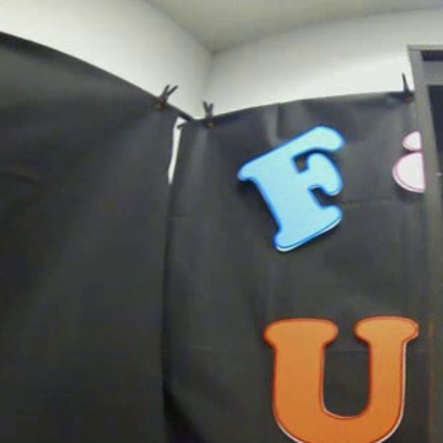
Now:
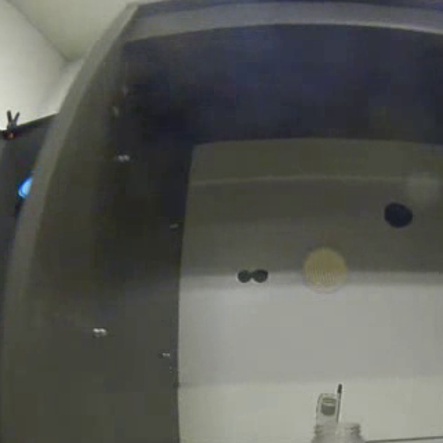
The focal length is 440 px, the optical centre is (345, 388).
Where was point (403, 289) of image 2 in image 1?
out of view
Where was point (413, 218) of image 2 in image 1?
out of view
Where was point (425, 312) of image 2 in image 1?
out of view
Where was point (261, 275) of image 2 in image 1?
out of view
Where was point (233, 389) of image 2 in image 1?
out of view
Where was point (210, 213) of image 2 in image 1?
out of view
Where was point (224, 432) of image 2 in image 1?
out of view
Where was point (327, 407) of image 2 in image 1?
out of view
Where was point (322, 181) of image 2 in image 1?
out of view
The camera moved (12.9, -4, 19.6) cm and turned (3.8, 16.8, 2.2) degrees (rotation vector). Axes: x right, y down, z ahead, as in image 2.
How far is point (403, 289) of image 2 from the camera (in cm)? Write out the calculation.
Same point in image 1: out of view, so can't triangulate
Depth by eye ≈ 47.8 cm
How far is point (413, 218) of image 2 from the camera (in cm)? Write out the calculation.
Same point in image 1: out of view, so can't triangulate
Depth by eye ≈ 48.5 cm
